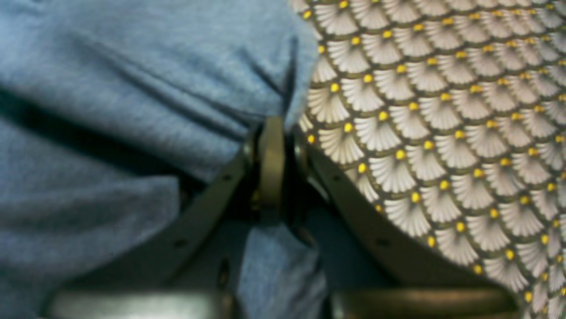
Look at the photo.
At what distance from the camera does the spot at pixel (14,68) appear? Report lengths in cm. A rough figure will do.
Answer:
Somewhere near 11 cm.
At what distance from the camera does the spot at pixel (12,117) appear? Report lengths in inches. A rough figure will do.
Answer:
4 in, roughly.
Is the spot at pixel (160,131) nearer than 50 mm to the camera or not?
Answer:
no
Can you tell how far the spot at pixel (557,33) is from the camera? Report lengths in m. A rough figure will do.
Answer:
It's roughly 0.20 m from the lens.
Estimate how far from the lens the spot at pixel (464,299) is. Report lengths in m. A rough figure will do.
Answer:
The spot at pixel (464,299) sits about 0.04 m away.
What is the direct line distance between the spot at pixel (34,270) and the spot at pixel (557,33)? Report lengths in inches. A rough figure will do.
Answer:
I get 16 in.
